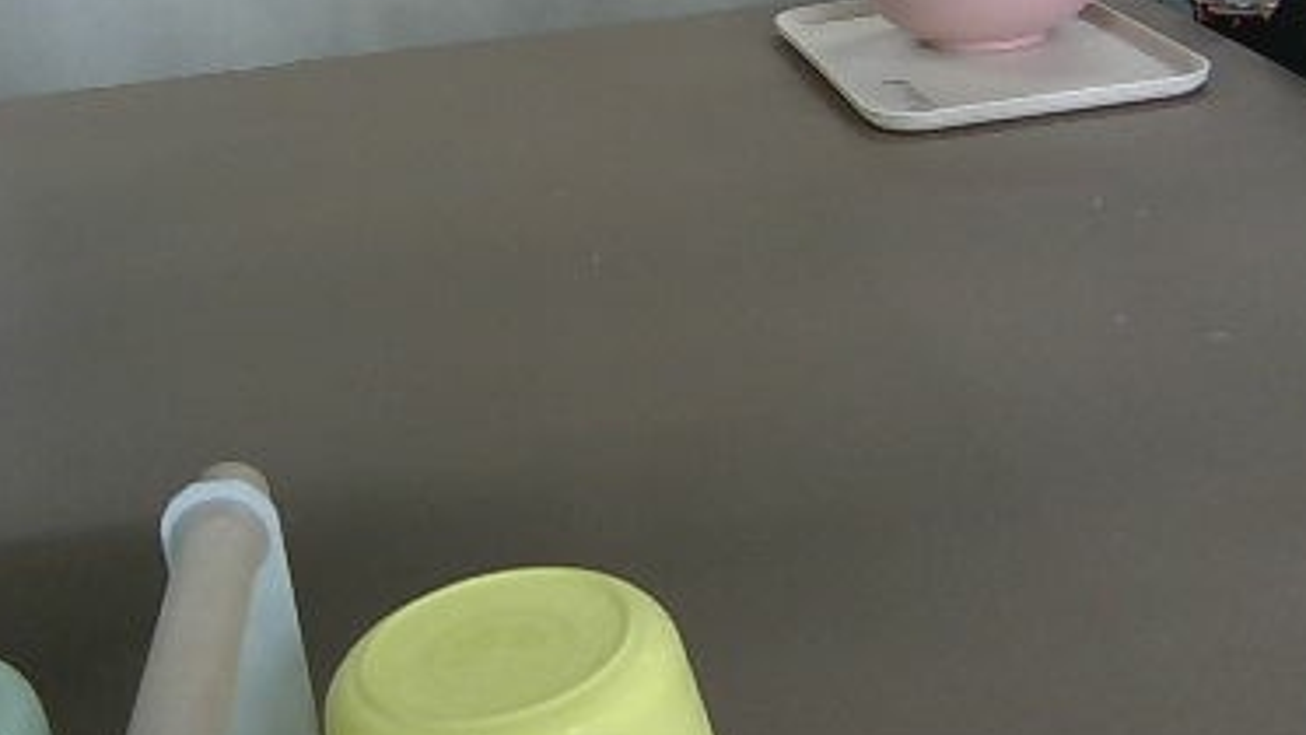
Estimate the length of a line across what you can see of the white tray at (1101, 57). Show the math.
True size ≈ 24.9 cm
Edges: (813, 65), (1205, 71)
Apparent size = √((1205 − 813)² + (71 − 65)²) = 392 px
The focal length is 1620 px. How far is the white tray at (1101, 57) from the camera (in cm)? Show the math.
Depth = focal length × true size ÷ apparent size = 1620 × 24.9 ÷ 392 = 102.9 cm
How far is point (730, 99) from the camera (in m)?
1.091
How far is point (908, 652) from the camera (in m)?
0.504
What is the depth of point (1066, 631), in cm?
50.5
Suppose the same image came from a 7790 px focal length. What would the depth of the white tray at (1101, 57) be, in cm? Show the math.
Depth = focal length × true size ÷ apparent size = 7790 × 24.9 ÷ 392 = 494.8 cm
